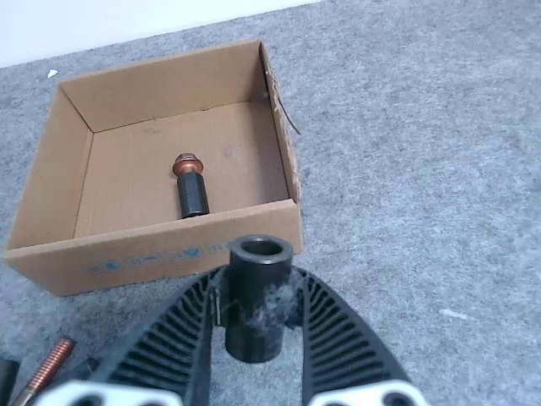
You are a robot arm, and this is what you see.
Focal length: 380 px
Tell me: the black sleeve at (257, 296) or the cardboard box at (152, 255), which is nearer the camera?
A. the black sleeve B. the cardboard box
A
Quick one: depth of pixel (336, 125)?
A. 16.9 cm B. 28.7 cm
B
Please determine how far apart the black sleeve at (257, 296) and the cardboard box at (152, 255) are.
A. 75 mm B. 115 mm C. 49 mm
B
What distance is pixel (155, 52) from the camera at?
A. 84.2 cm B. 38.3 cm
B
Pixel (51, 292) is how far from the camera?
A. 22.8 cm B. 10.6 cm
A
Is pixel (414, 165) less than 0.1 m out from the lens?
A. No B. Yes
A
